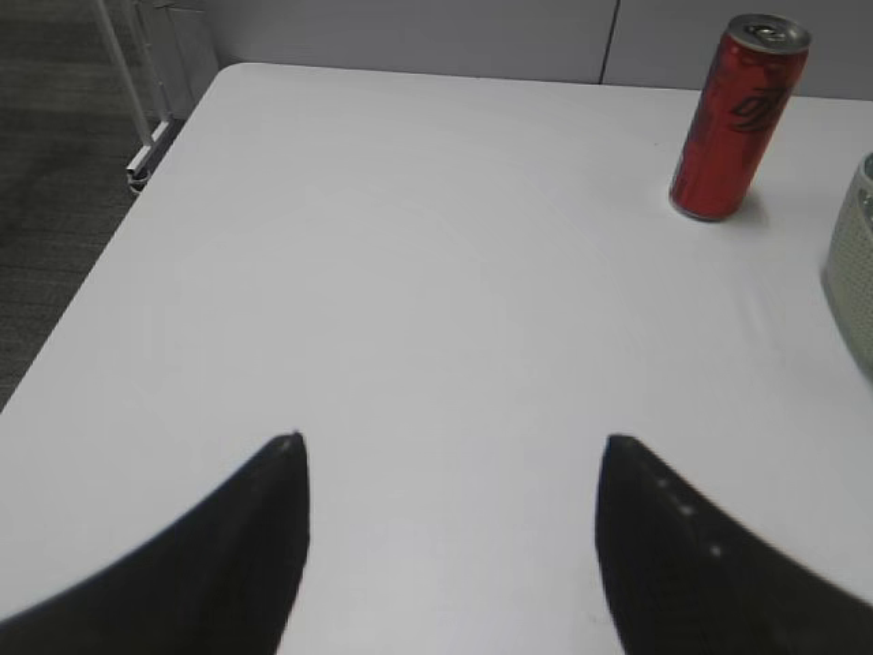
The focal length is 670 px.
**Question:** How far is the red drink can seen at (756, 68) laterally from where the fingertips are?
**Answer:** Right: 201 mm.

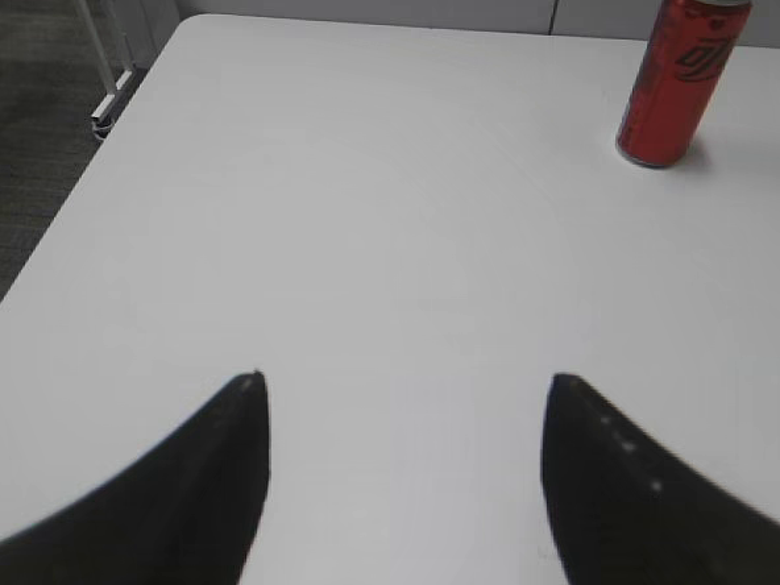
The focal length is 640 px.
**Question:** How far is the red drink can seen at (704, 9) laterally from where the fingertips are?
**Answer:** Right: 201 mm.

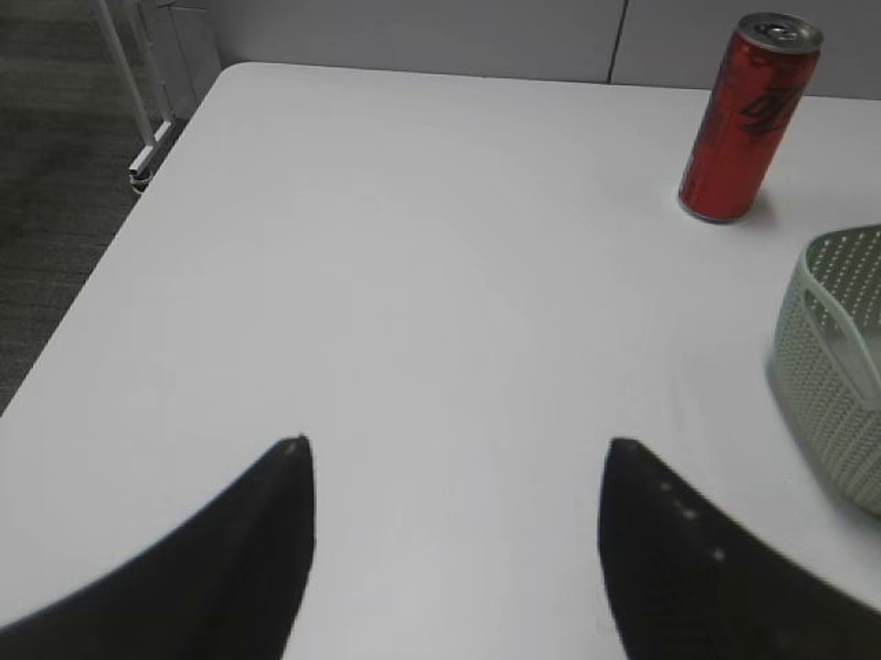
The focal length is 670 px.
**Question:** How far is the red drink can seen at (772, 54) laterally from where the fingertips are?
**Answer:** Right: 202 mm.

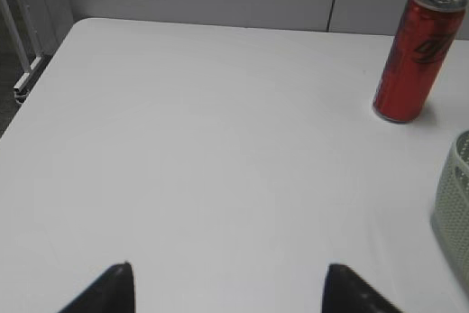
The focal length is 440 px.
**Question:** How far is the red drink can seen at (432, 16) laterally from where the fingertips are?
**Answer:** Right: 202 mm.

